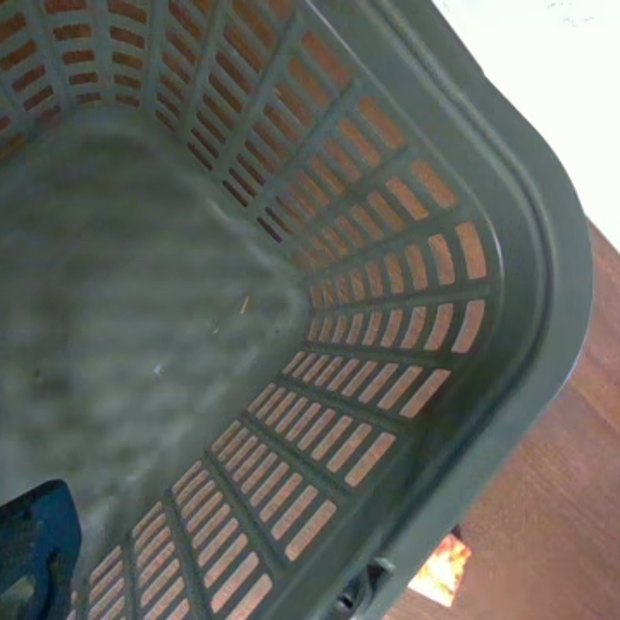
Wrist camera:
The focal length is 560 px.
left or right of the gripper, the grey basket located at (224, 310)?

left

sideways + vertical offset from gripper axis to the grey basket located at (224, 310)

101 millimeters to the left, 112 millimeters down

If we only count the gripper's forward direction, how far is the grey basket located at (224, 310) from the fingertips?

about 307 millimeters

